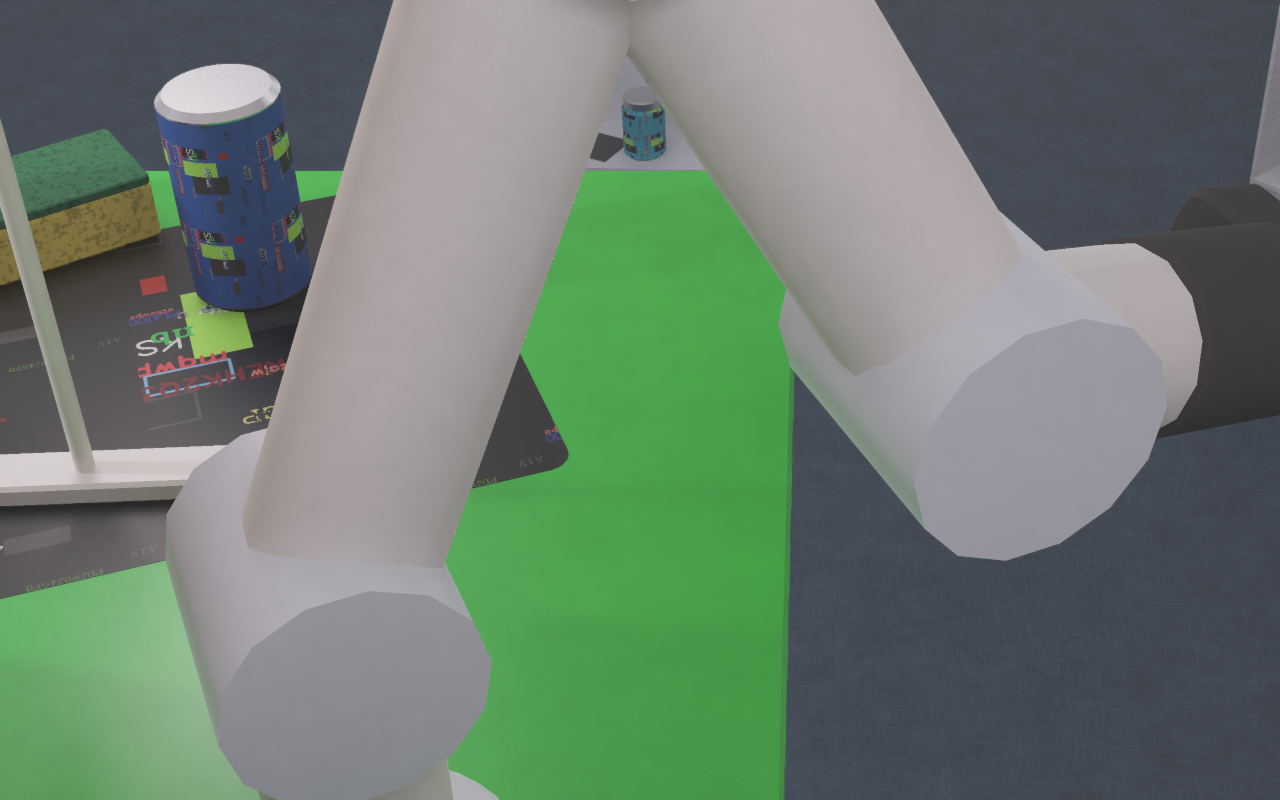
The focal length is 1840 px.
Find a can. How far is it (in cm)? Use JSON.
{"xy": [235, 186], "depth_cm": 96.8}
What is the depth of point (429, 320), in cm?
50.0
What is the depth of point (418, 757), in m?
0.57
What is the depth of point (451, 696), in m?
0.56
